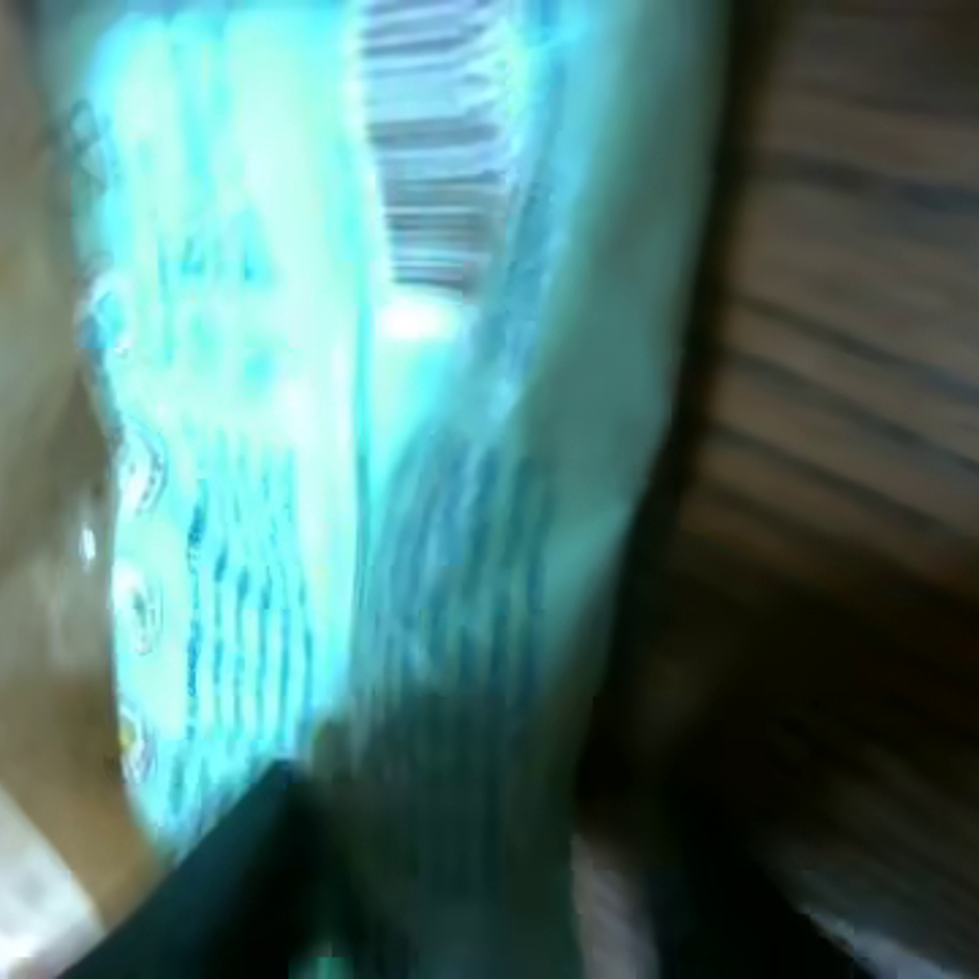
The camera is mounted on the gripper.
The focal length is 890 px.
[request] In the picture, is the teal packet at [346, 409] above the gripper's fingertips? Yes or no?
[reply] Yes.
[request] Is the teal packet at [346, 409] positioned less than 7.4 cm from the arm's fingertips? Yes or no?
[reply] Yes.
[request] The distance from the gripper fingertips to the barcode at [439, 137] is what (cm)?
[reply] 6.7
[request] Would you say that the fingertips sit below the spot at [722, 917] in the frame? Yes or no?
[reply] No.
